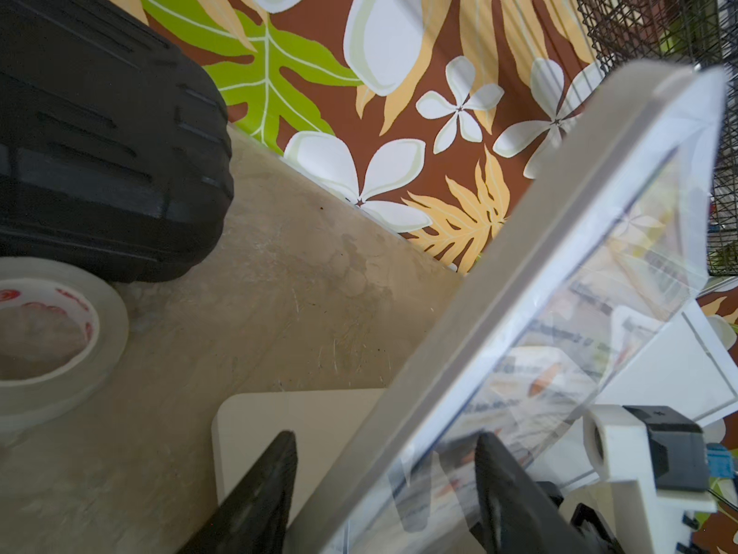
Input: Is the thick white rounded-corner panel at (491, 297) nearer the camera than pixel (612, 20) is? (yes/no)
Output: yes
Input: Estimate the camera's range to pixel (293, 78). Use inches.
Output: 12.6 inches
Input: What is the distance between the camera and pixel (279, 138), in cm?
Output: 36.3 centimeters
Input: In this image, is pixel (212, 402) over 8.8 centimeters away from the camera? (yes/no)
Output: yes
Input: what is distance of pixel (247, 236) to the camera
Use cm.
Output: 25.4 centimeters
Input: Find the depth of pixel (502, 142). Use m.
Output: 0.383 meters
